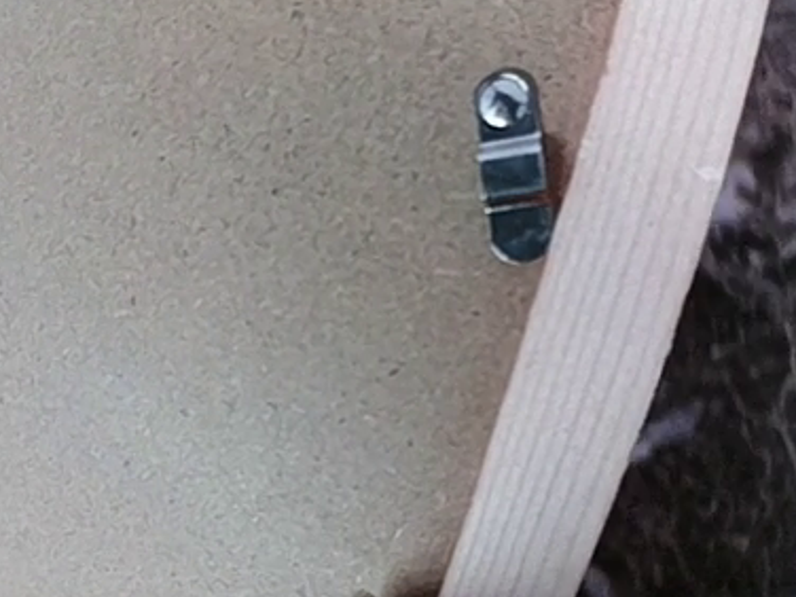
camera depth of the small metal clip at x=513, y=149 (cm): 8.8
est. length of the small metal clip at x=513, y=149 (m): 0.024
